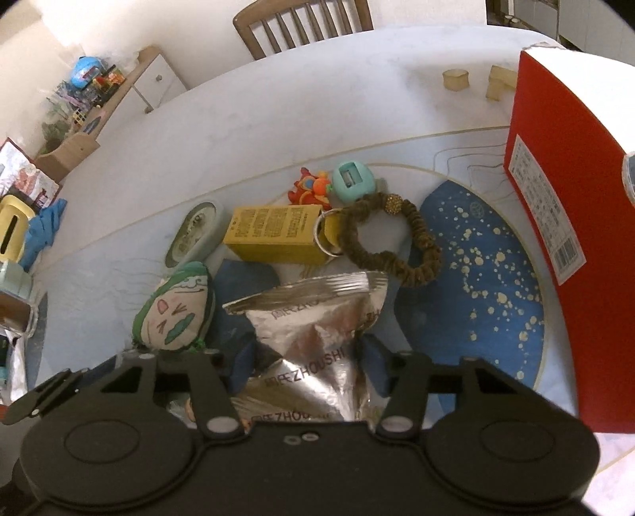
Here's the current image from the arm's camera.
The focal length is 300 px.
| width (the box near 261,233) | 4.0 cm |
| which nearer the silver snack packet vs the box near 261,233 | the silver snack packet |
